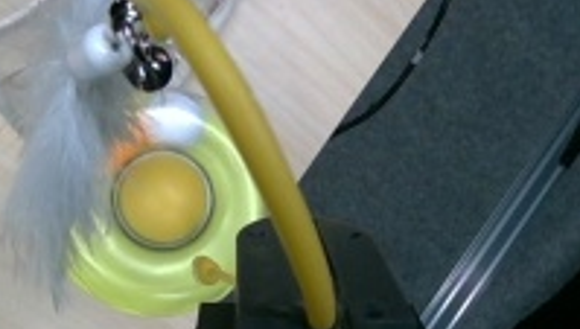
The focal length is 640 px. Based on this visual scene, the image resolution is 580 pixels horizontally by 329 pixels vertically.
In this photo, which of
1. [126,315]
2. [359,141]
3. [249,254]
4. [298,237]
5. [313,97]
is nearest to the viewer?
[298,237]

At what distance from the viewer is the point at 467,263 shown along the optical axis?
4.292 ft

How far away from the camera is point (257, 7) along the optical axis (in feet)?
1.545

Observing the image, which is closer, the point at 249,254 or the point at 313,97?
the point at 249,254

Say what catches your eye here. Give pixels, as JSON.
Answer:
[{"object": "bendy yellow stick", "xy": [240, 112]}, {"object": "grey feather", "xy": [56, 173]}]

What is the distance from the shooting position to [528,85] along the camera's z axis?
53.02 inches

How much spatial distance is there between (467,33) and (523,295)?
1.815ft

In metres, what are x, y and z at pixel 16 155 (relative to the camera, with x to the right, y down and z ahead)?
(-0.182, -0.006, 0.412)

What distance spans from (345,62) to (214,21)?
0.108 metres

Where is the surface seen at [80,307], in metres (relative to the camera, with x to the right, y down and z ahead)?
(-0.147, 0.100, 0.428)

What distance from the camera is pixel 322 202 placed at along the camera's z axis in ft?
3.917

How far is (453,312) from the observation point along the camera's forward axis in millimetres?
1297

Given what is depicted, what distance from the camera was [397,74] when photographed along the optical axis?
123.7cm

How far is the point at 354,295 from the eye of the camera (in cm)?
8.4

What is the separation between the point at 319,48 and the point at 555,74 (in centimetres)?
102.6

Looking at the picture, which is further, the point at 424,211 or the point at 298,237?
the point at 424,211

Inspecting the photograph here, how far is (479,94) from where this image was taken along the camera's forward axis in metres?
1.304

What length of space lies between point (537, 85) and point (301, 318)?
138.0cm
